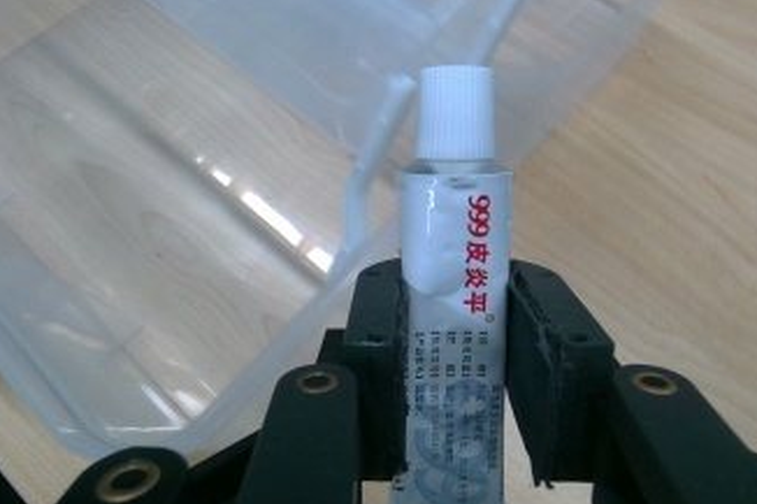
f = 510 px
<question>Please report the distance between the lens and the ribbed white cap. Answer in metres. No need to be exact.</question>
<answer>The camera depth at the ribbed white cap is 0.09 meters.</answer>
